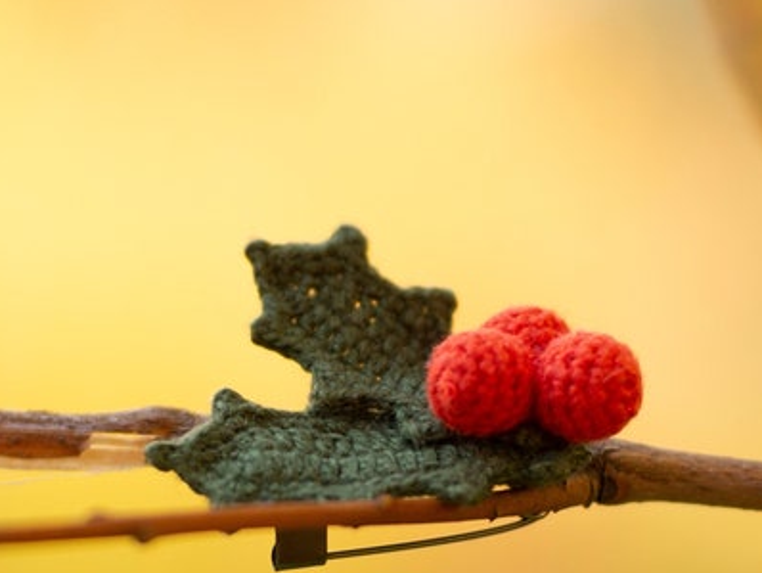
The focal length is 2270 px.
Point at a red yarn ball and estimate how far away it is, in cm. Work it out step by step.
Position in the image: (586, 388)
Edges: (556, 434), (617, 342)
Apparent span = √((617 - 556)² + (434 - 342)²) = 110 px
Physical span ≈ 1.2 cm
Distance from the camera = focal length × physical span / apparent span = 2270 × 1.2 / 110 = 24.8 cm
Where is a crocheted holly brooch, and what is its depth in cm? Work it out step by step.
Position in the image: (403, 393)
Edges: (146, 447), (640, 389)
Apparent span = √((640 - 146)² + (447 - 389)²) = 497 px
Physical span ≈ 5.3 cm
Distance from the camera = focal length × physical span / apparent span = 2270 × 5.3 / 497 = 24.2 cm
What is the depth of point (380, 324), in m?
0.256
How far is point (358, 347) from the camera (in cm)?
25.4
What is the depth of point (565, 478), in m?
0.243
